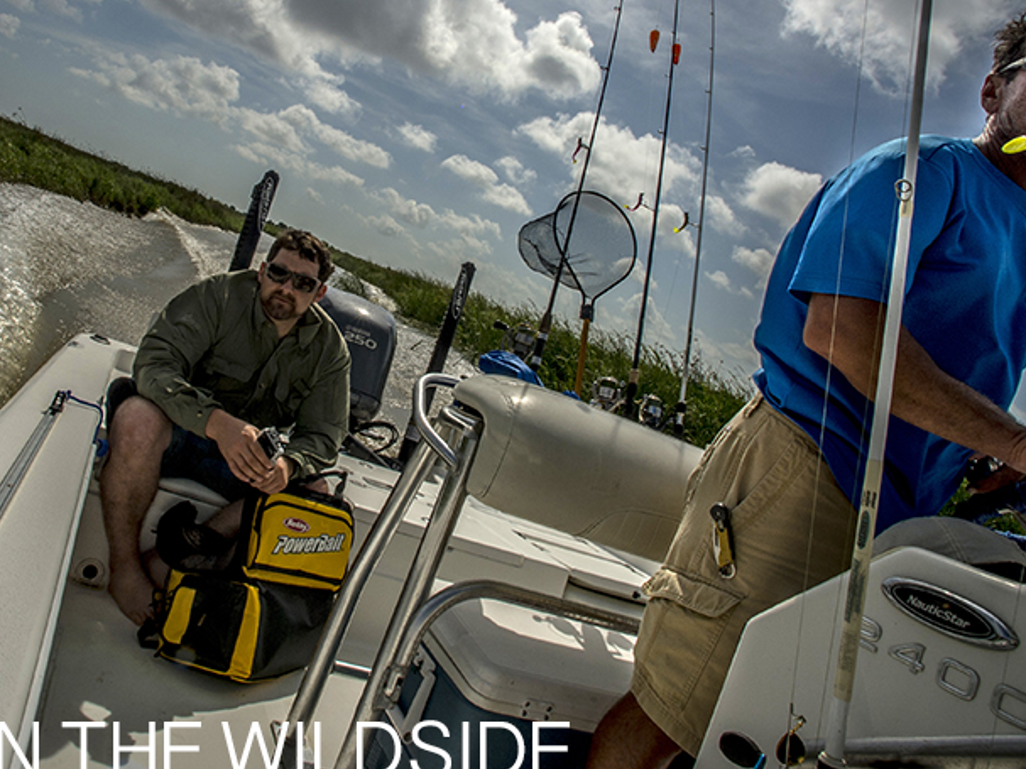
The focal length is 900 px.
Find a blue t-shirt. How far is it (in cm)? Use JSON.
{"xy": [942, 305], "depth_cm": 136.8}
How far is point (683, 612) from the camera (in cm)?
142.2
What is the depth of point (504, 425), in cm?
157.1
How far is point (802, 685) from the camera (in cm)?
118.0
